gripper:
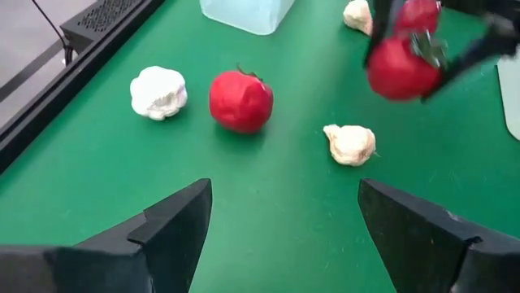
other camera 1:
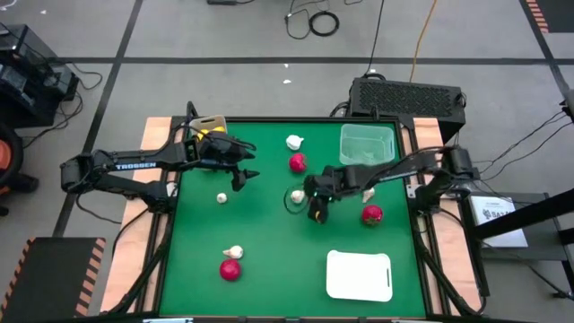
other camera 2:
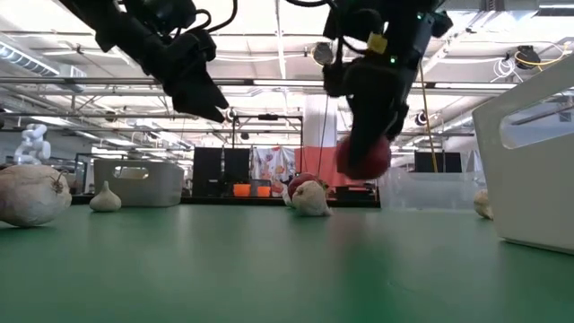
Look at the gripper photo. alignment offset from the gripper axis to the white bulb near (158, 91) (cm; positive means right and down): (-11.9, -1.9)
